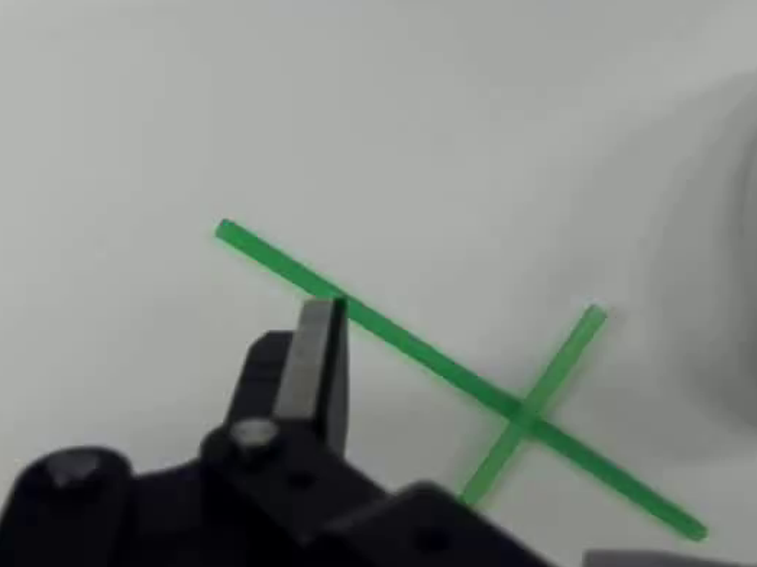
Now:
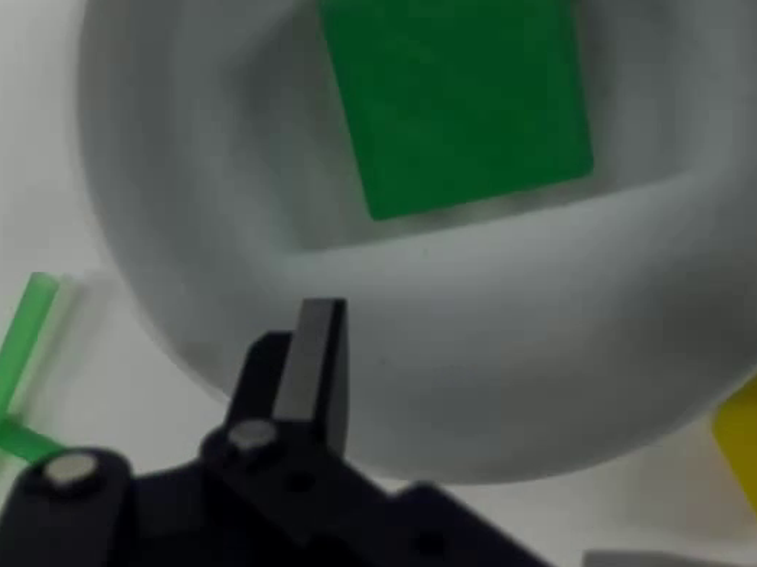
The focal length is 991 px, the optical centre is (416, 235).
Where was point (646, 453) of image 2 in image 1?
out of view
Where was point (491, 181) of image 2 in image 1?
out of view
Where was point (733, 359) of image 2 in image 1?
out of view
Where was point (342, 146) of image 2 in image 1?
out of view
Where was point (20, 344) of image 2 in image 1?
[578, 356]
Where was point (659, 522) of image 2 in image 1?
out of view
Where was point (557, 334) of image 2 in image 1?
out of view
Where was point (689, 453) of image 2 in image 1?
out of view
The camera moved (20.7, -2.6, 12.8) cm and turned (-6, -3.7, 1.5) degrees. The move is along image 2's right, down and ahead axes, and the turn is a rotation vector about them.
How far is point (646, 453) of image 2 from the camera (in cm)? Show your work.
Same point in image 1: out of view, so can't triangulate
Estimated depth ≈ 31.1 cm
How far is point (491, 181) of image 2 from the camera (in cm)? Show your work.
Same point in image 1: out of view, so can't triangulate
Estimated depth ≈ 21.8 cm
